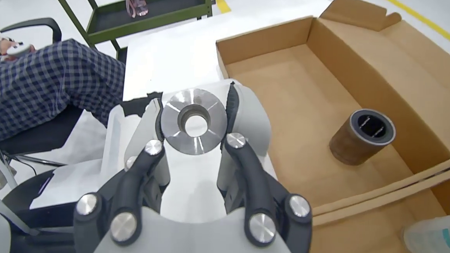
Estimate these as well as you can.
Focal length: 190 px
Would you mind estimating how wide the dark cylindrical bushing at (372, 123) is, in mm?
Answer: 55 mm
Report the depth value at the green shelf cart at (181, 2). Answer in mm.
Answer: 1051 mm
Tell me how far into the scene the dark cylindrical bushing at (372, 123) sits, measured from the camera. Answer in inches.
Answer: 8.9 in
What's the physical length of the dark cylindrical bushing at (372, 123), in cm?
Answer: 8.3 cm
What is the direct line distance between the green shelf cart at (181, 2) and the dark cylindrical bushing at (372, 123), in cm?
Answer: 106.4 cm
